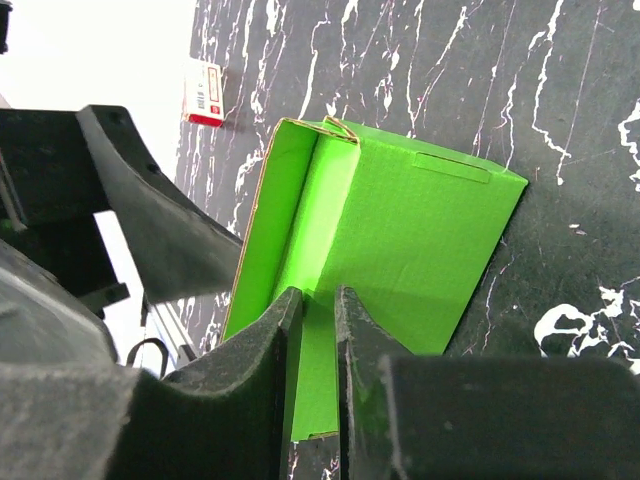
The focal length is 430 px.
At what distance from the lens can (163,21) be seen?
0.584 metres

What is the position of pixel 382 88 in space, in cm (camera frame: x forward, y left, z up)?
(24.6, -3.6, 8.6)

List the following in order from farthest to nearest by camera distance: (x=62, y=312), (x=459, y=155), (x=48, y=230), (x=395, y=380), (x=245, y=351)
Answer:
1. (x=48, y=230)
2. (x=459, y=155)
3. (x=62, y=312)
4. (x=245, y=351)
5. (x=395, y=380)

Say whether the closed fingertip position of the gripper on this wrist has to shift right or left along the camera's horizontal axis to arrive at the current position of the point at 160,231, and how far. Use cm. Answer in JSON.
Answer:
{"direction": "left", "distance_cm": 7.0}

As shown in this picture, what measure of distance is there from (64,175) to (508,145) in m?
0.193

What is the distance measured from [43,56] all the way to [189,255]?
0.499m

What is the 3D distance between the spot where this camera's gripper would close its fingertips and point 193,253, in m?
0.070

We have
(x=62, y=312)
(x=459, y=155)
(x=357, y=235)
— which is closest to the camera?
(x=62, y=312)

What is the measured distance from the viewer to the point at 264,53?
38.5 cm

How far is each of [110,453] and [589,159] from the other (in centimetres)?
16.6

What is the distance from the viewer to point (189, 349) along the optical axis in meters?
0.518

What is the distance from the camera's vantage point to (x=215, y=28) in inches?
19.73

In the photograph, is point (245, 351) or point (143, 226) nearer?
point (245, 351)

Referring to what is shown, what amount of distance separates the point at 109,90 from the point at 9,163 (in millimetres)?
460

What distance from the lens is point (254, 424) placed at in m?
0.062

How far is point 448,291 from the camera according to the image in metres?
0.172

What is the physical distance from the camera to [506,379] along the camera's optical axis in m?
0.032

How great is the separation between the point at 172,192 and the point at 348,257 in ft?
0.313

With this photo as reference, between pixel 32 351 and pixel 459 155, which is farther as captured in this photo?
pixel 459 155

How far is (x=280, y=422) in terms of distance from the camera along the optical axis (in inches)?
3.50

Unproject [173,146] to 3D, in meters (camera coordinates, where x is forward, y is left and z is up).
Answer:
(0.632, 0.209, 0.134)

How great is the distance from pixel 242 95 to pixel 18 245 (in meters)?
0.283

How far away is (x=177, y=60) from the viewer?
60.7cm

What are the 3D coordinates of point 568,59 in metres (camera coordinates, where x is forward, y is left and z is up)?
(0.156, -0.092, 0.067)

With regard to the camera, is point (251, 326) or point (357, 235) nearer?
point (251, 326)

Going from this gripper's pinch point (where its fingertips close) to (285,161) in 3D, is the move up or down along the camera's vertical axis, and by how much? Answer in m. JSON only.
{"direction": "up", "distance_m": 0.044}

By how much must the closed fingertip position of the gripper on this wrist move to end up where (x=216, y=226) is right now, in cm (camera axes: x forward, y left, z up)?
(3.7, 4.3, 2.5)
